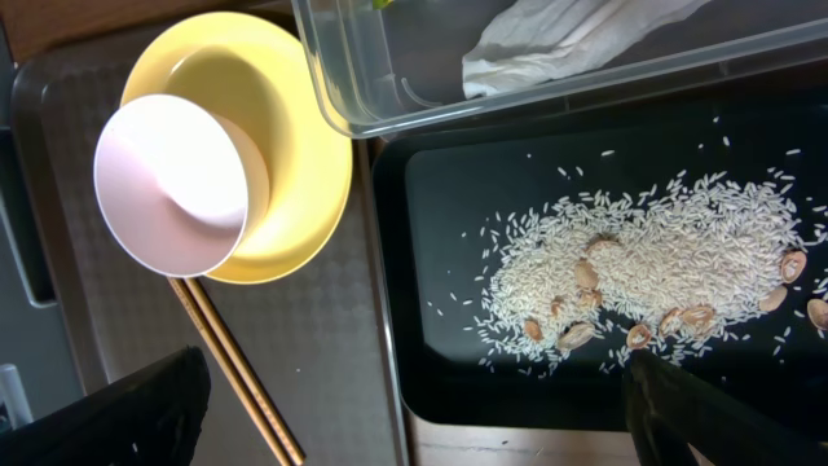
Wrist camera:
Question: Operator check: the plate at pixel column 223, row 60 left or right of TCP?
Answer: Left.

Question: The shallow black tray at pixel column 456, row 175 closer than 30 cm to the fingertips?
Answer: Yes.

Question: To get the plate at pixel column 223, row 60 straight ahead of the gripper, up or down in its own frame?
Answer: Up.

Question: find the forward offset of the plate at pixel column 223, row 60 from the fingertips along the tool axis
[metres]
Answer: 0.250 m.

